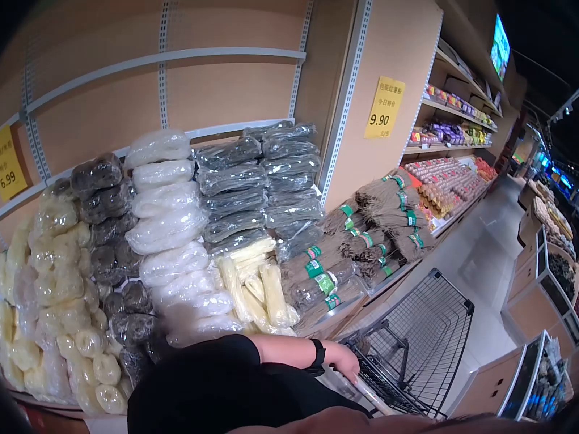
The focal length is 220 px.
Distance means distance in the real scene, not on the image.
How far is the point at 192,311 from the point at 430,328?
4.222 ft

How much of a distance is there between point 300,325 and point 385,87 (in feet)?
3.348

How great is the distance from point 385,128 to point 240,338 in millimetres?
1038

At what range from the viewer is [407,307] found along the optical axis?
1125 mm

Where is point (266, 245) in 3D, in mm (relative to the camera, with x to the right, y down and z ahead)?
(-88, 107, 833)

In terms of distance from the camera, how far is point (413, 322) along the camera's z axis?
3.503ft

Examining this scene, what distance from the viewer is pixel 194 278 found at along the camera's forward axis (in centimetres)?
65.4

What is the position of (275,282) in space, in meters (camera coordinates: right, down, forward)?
(-0.048, 0.224, 0.740)

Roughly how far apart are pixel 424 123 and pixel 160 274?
7.579 ft

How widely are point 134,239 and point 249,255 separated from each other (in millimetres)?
416

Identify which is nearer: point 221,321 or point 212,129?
point 221,321

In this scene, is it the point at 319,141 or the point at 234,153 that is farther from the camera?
the point at 319,141

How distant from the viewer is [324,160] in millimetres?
937

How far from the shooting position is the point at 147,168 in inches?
25.43

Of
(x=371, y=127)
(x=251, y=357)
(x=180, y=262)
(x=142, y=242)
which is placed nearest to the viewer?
(x=251, y=357)

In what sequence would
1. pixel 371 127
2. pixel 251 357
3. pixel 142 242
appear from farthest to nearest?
pixel 371 127 → pixel 142 242 → pixel 251 357

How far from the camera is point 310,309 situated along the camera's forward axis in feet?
2.632

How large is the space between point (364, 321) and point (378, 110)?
1542 millimetres

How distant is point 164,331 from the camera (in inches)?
20.93

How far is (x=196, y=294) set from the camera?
638 millimetres

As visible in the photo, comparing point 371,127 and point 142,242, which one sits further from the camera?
point 371,127

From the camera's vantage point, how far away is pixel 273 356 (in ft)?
1.275

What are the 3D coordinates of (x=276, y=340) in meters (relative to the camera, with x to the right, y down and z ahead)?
(-0.029, 0.260, 0.415)
